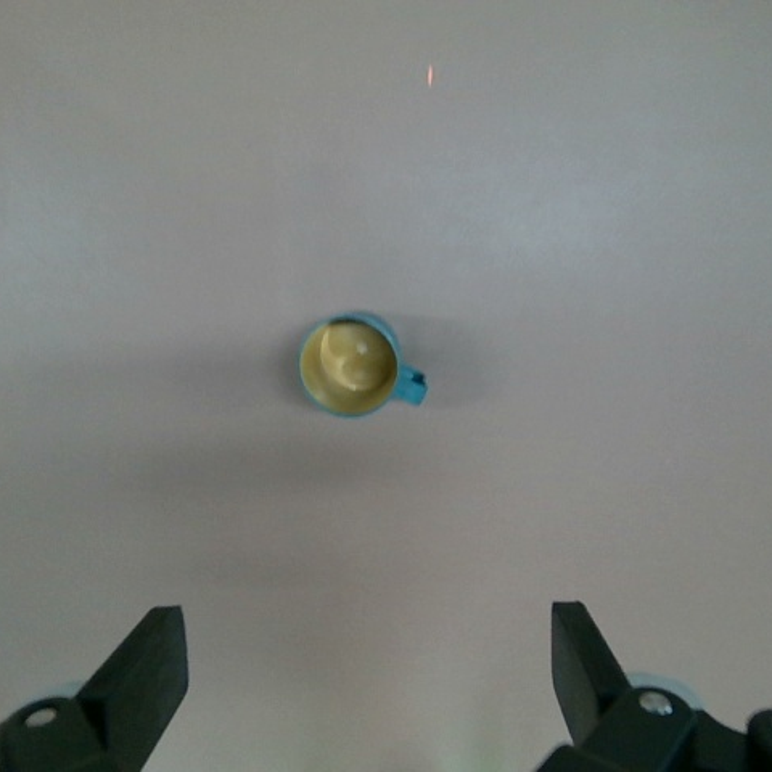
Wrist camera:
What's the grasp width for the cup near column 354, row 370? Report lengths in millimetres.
90 mm
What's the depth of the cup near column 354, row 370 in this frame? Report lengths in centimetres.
57.2 cm
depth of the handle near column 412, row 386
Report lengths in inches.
21.8 in
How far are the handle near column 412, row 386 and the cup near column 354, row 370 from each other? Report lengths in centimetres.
5.8 cm
